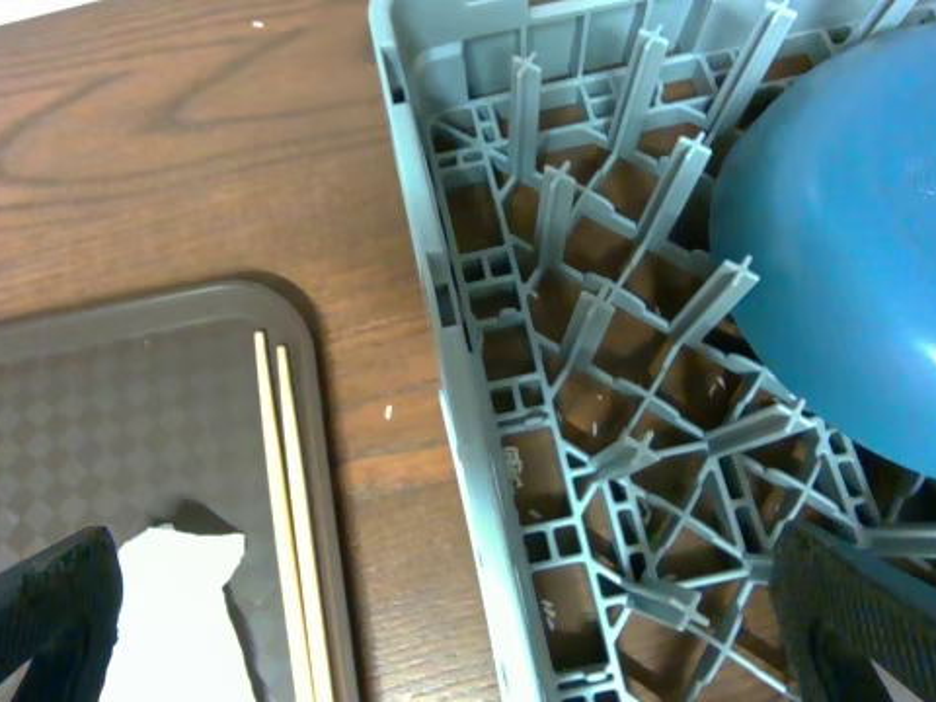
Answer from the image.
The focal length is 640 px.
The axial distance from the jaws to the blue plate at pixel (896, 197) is 0.150 m.
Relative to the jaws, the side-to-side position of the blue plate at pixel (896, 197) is 0.155 m to the right.
